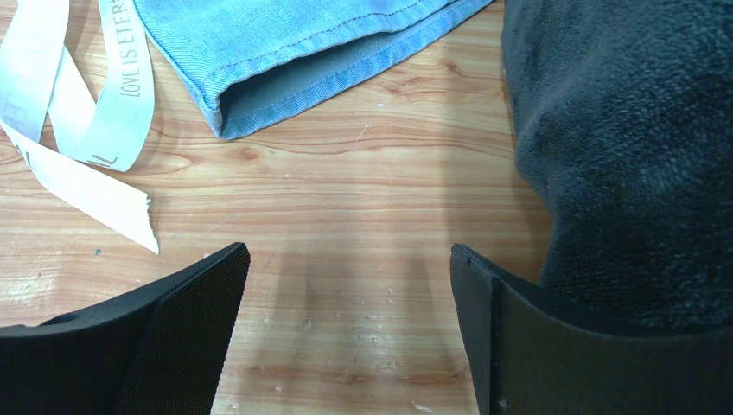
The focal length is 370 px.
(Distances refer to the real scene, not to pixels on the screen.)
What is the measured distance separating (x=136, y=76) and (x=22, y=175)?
0.253 feet

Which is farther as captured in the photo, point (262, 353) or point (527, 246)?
point (527, 246)

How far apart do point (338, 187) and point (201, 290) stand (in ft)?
0.348

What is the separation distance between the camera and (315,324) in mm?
175

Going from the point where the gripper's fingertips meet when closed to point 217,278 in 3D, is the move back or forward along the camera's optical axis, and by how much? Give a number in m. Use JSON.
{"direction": "back", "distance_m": 0.030}

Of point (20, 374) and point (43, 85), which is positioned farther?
point (43, 85)

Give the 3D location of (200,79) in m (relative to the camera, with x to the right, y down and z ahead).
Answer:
(-0.079, -0.061, 0.180)

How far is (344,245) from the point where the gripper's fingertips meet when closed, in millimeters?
42

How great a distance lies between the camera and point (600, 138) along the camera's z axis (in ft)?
0.323

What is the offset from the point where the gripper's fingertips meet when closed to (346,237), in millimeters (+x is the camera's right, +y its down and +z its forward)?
(-3, -3, 43)

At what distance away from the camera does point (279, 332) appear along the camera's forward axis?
17.2 cm

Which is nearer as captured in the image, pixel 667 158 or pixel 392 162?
pixel 667 158

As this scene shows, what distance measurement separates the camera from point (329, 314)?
0.177 meters

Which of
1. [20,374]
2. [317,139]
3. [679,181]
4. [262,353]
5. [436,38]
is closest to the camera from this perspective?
[20,374]

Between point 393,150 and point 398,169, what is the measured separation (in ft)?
0.038

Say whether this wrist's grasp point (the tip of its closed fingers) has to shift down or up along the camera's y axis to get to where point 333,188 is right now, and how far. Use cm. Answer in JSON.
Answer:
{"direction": "up", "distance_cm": 2.9}

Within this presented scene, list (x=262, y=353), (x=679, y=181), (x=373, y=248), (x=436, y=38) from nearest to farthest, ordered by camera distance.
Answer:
(x=679, y=181)
(x=262, y=353)
(x=373, y=248)
(x=436, y=38)

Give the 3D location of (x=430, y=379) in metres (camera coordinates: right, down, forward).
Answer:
(0.031, 0.080, 0.171)

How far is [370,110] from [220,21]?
0.317ft

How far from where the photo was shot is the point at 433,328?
0.180 meters

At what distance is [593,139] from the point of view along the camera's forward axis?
101 millimetres

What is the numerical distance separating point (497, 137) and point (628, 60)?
0.135 m

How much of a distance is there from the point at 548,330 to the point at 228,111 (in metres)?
0.182

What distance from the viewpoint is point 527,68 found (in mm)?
167

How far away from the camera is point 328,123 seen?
0.709 ft

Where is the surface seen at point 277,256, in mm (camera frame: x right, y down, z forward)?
(-42, 25, 185)

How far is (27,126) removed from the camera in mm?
194
